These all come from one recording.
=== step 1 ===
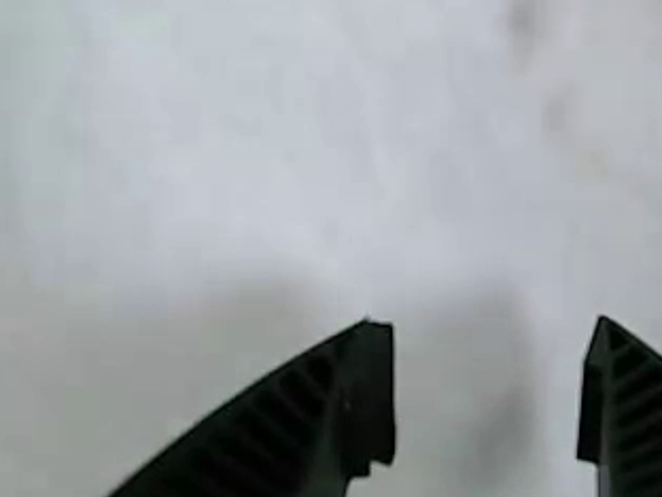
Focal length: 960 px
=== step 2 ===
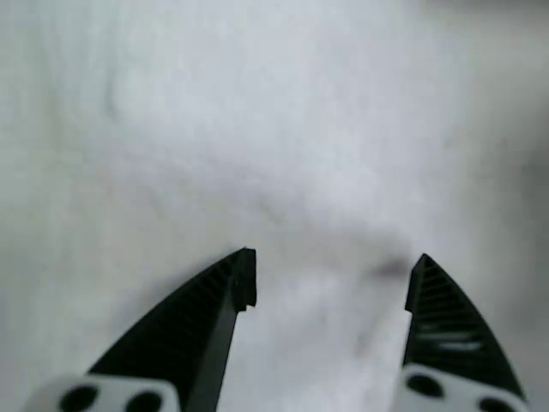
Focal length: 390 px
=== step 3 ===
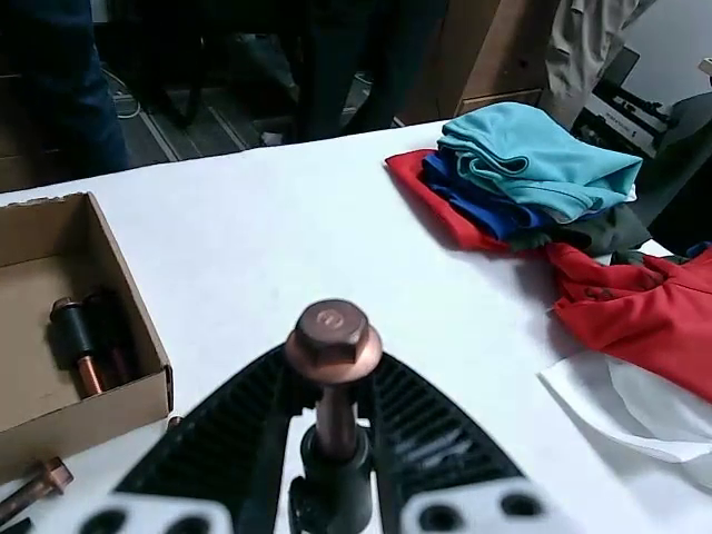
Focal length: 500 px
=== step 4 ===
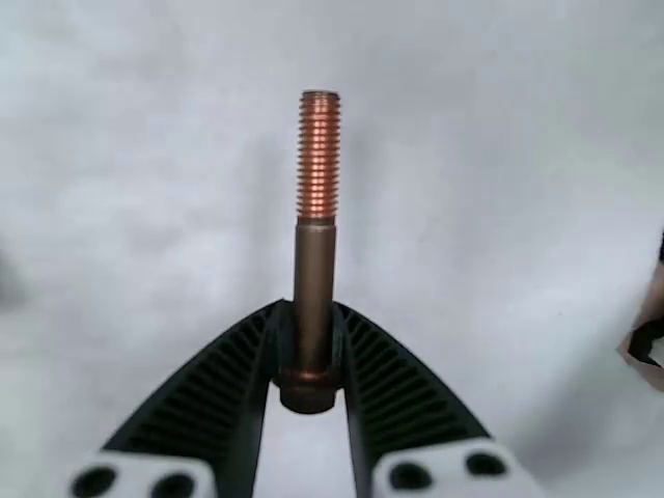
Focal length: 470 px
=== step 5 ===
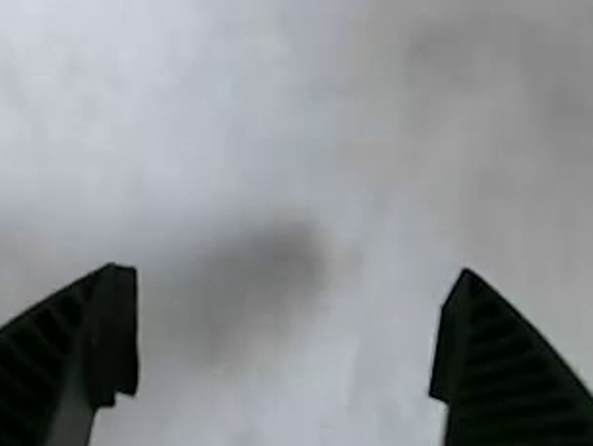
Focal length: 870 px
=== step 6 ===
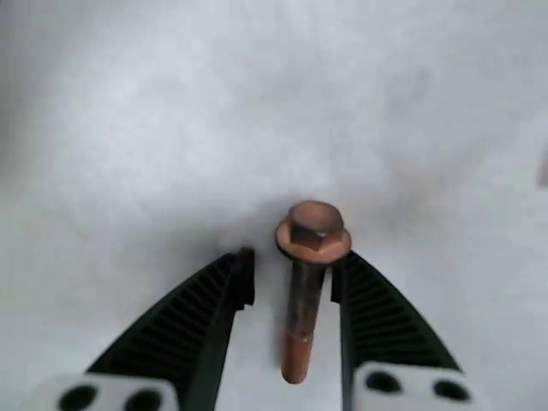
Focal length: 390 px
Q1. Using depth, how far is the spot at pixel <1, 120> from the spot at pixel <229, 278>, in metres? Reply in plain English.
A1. Roughly 0.080 m in a straight line.

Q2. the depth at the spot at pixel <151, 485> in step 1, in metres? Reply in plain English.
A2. Somewhere near 0.102 m.

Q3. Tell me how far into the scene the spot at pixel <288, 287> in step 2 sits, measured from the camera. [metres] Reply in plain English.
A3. The depth is 0.136 m.

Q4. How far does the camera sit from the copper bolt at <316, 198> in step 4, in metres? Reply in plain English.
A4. The camera is 0.121 m from the copper bolt at <316, 198> in step 4.

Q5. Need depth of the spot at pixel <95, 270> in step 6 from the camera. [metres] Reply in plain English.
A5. Estimated at 0.141 m.

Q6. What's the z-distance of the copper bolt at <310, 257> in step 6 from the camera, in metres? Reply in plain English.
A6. I'd say 0.121 m.

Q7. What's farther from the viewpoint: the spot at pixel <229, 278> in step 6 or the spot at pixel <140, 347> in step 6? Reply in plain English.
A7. I'd go with the spot at pixel <229, 278> in step 6.

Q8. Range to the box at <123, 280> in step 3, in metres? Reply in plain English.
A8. Around 0.315 m.

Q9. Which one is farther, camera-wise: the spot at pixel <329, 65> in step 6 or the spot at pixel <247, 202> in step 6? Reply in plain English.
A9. The more distant is the spot at pixel <247, 202> in step 6.

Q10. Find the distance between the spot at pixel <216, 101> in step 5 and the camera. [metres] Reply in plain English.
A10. About 0.156 m from the camera.

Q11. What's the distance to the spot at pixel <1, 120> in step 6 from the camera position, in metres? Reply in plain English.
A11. It's about 0.111 m away.

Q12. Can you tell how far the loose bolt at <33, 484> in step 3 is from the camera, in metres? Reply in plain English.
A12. Depth: 0.261 m.

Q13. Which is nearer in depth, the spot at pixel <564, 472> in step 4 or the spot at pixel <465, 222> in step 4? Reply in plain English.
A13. The spot at pixel <465, 222> in step 4, it seems.

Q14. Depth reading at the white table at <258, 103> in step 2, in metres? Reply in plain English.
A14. 0.131 m, roughly.

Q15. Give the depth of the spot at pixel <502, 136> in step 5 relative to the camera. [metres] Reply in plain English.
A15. The camera is 0.160 m from the spot at pixel <502, 136> in step 5.

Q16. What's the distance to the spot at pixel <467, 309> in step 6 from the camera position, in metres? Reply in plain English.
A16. That's 0.154 m.

